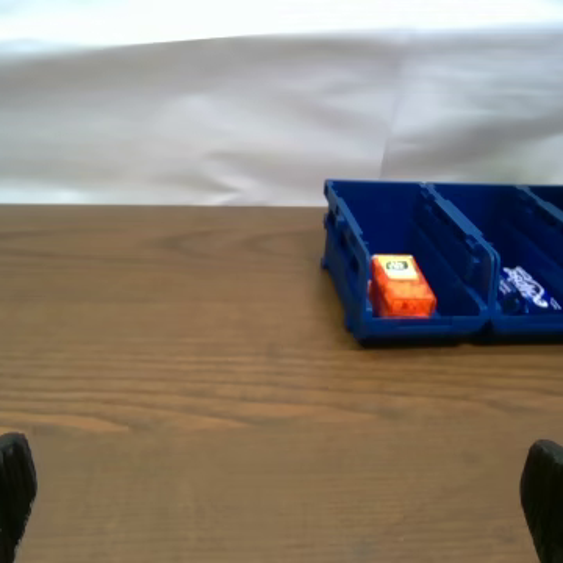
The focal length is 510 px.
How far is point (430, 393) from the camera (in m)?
0.362
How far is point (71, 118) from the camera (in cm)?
55.4
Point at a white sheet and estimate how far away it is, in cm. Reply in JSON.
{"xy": [213, 102], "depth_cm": 55.5}
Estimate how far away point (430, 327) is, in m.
0.386
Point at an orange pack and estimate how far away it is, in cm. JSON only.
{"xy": [401, 296], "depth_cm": 38.9}
